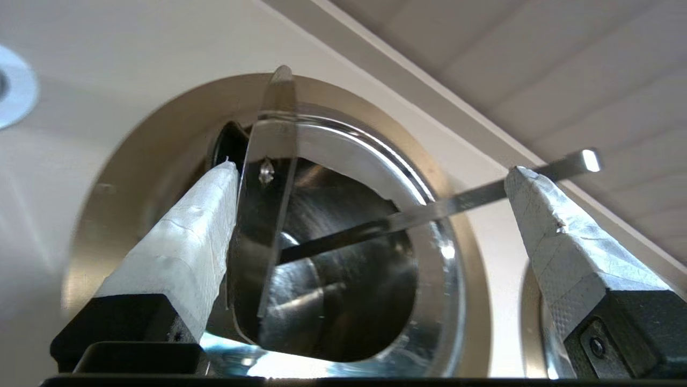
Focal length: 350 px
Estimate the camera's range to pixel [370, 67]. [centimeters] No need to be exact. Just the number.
32
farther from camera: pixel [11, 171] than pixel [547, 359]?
No.
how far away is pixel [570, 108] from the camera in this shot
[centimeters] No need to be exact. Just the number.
35
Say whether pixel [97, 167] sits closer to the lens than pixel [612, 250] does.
No.
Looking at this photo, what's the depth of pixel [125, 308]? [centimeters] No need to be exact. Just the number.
7
